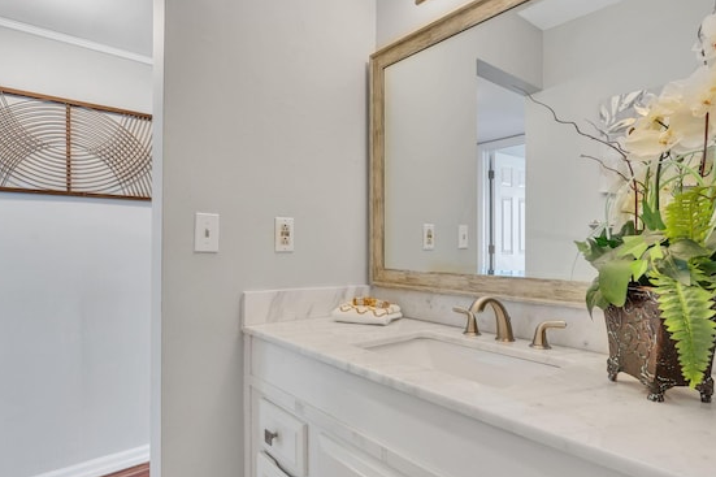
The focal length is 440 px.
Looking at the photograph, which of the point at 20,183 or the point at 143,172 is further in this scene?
the point at 143,172

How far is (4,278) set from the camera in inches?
80.6

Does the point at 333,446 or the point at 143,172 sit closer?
the point at 333,446

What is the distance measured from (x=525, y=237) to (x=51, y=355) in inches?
88.4

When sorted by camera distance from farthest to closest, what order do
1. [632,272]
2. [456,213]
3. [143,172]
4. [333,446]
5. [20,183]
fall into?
[143,172]
[20,183]
[456,213]
[333,446]
[632,272]

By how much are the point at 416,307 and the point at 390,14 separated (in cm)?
108

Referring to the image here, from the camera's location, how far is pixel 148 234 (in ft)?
8.22

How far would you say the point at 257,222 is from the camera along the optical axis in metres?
1.42

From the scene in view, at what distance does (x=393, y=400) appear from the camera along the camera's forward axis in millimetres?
846

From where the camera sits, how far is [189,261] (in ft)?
4.20

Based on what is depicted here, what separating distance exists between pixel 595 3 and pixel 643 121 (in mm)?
499

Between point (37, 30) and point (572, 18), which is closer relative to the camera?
point (572, 18)

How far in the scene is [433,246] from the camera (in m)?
1.50

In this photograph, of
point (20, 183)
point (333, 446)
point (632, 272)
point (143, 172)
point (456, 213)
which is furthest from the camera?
point (143, 172)

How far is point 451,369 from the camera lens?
1.24m

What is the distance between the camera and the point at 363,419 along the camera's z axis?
91cm

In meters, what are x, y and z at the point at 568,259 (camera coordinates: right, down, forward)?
(0.53, 0.05, 1.12)

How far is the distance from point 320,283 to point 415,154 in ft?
1.85

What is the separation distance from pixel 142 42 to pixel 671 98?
242cm

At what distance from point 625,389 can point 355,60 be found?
1383 millimetres

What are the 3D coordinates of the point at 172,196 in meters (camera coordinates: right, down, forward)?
(-0.52, -0.12, 1.26)

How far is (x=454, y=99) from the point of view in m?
1.46

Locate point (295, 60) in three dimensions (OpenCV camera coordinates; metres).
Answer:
(-0.21, -0.60, 1.52)
